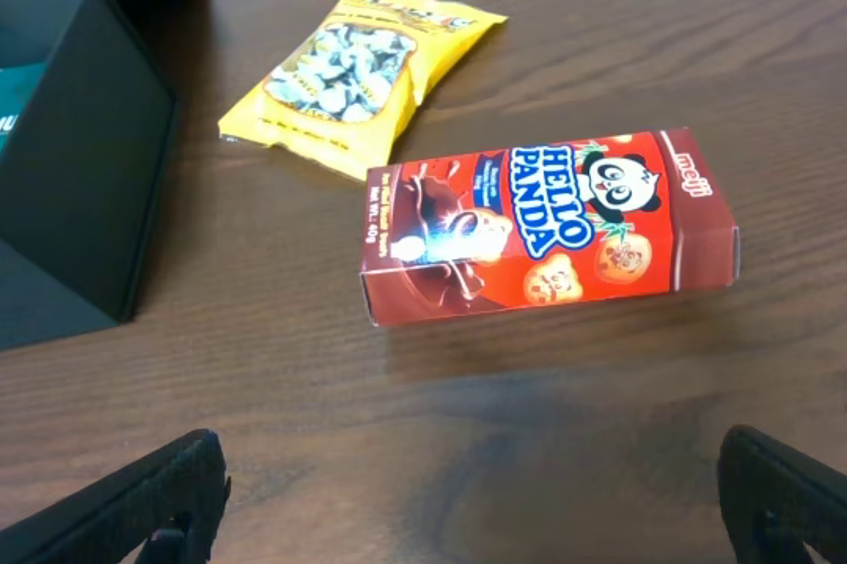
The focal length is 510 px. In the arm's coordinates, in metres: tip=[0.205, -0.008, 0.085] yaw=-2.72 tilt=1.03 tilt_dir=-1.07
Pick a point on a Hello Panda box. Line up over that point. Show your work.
Hello Panda box: pixel (579, 220)
Where the gripper would land: (499, 540)
Gap right in the image ≈ 0.036 m
Gap up in the image ≈ 0.102 m
Image right, in the arm's axes = (cos(yaw), sin(yaw)) = (cos(-2.72), sin(-2.72)) = (-0.912, -0.409)
Image up, in the arm's axes = (-sin(yaw), cos(yaw)) = (0.409, -0.912)
Move = gap right × image right + gap up × image up = 0.036 × (-0.912, -0.409) + 0.102 × (0.409, -0.912) = (0.009, -0.108) m
Goal = tip + move = (0.205, -0.008) + (0.009, -0.108) = (0.214, -0.116) m
Distance to move = √(0.009² + (-0.108)²) = 0.108 m
Lined up to begin with (within 0.02 m)? 0.108 ≥ 0.02, so no
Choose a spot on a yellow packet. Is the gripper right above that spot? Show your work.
Yellow packet: pixel (330, 107)
Where the gripper would land: (499, 540)
Gap right in the image ≈ -0.084 m
Gap up in the image ≈ 0.211 m
Image right, in the arm's axes = (cos(yaw), sin(yaw)) = (cos(-2.72), sin(-2.72)) = (-0.912, -0.409)
Image up, in the arm's axes = (-sin(yaw), cos(yaw)) = (0.409, -0.912)
Move = gap right × image right + gap up × image up = -0.084 × (-0.912, -0.409) + 0.211 × (0.409, -0.912) = (0.163, -0.158) m
Goal = tip + move = (0.205, -0.008) + (0.163, -0.158) = (0.368, -0.166) m
Distance to move = √(0.163² + (-0.158)²) = 0.227 m
Lined up (within 0.02 m)? 0.227 ≥ 0.02, so no
